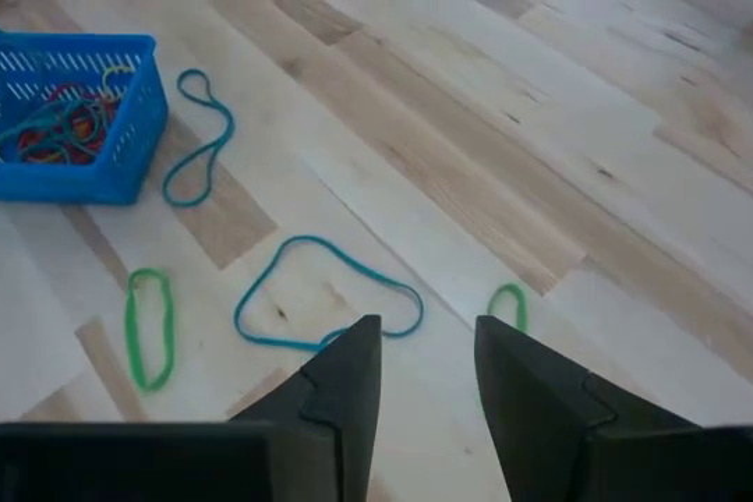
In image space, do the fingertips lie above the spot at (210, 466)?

yes

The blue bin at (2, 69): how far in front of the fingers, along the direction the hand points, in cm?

25.5 cm

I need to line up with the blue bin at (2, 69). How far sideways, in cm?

29.0 cm left

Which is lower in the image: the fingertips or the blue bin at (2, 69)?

the fingertips

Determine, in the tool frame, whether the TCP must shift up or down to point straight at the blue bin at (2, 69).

up

